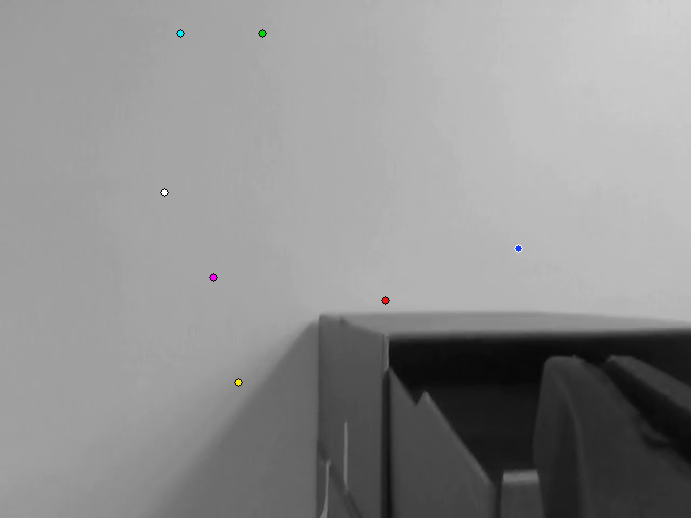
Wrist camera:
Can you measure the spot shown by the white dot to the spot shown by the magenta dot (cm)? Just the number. 11.1
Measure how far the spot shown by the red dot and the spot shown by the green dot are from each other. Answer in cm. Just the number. 34.8
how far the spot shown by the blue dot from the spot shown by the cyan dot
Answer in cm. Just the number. 47.8
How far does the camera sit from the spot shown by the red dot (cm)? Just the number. 78.9
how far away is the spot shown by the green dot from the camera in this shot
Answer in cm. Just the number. 77.9
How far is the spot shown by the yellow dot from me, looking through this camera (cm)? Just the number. 76.1
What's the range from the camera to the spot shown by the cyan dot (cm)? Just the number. 76.5
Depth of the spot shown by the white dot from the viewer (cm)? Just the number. 75.0
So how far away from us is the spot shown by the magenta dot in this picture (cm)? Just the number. 75.6
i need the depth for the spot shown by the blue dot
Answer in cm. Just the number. 81.7
